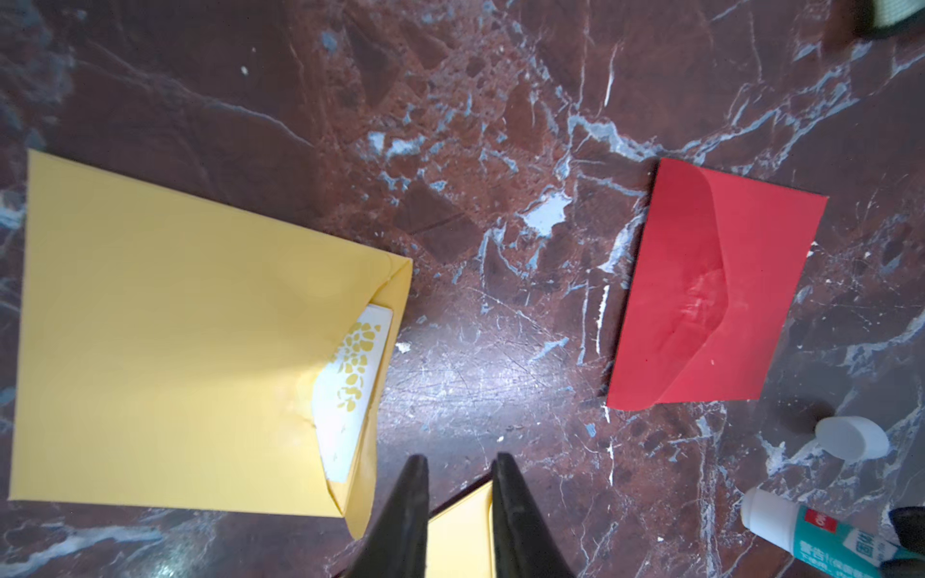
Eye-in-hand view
So in this shot, is the white patterned card at (361, 356) right or left of the glue stick at (830, 545)?
=> Left.
Is the yellow envelope at (194, 306) on the right-hand or left-hand side of the white cap at (769, 512) in this picture?
=> Left.
Within the camera frame, is the yellow envelope at (194, 306) situated up or down from the white cap at (769, 512)?
=> Up.
To get the yellow envelope at (194, 306) onto the glue stick at (830, 545), is the required image direction down or up?
=> Down.
